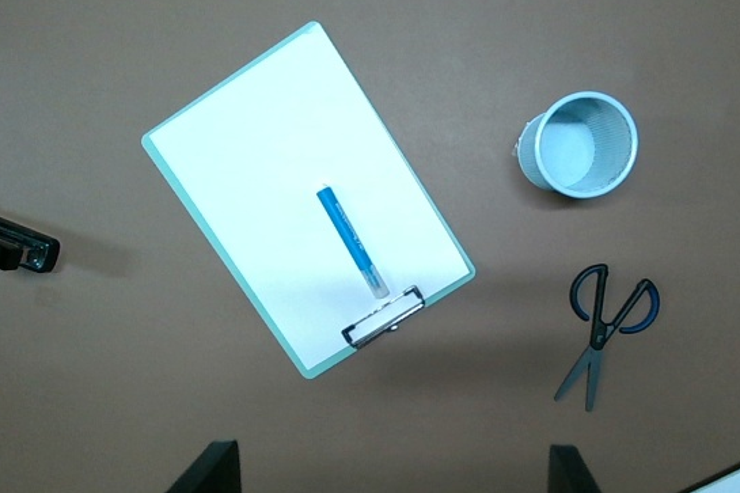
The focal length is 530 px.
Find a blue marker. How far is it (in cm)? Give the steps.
Pixel: (336, 211)
Endpoints: (322, 188), (383, 296)
Size in the image = sqrt((383 - 322)^2 + (296 - 188)^2) = 124 px
True size: about 12.9 cm
Distance = focal length * true size / size in the image = 530 * 12.9 / 124 = 55.1 cm
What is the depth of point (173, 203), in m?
0.552
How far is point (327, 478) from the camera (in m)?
0.593
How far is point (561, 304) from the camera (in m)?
0.569
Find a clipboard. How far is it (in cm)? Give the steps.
Pixel: (289, 128)
Endpoints: (227, 79), (394, 329)
Size in the image = sqrt((394 - 227)^2 + (329 - 79)^2) = 301 px
True size: about 31.2 cm
Distance = focal length * true size / size in the image = 530 * 31.2 / 301 = 54.9 cm
